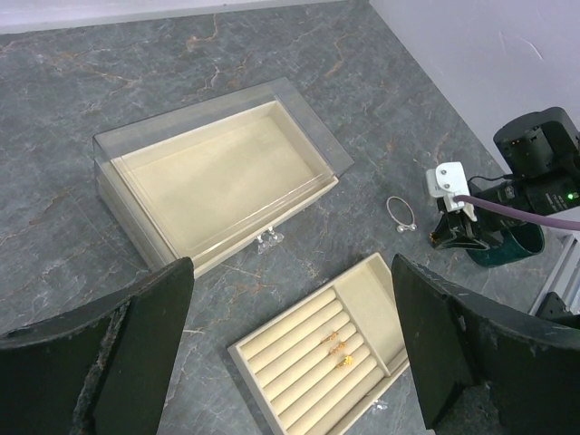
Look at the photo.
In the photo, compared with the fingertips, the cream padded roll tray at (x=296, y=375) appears lower.
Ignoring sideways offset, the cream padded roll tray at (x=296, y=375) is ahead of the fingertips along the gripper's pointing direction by 3 cm.
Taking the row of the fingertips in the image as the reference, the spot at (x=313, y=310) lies below it.
